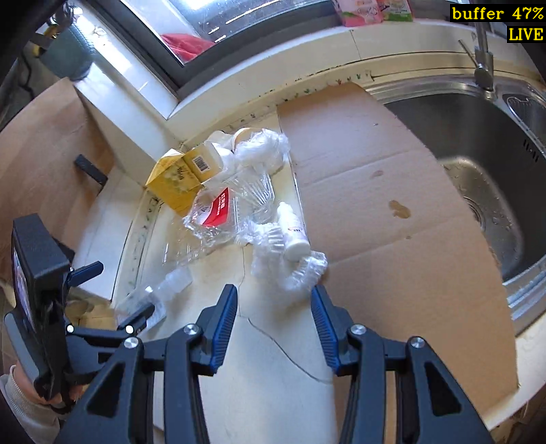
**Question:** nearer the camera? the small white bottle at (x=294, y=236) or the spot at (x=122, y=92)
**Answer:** the small white bottle at (x=294, y=236)

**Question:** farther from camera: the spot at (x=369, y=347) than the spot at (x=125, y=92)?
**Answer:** no

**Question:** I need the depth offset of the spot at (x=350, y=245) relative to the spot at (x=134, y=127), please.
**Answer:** -5.2 inches

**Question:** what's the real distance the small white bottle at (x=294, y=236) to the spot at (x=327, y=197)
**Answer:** 2.3 inches

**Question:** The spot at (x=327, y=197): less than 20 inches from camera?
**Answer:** yes

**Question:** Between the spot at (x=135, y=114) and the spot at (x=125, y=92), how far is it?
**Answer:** 2.5 inches

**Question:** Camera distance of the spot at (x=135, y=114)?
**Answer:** 12.1 inches

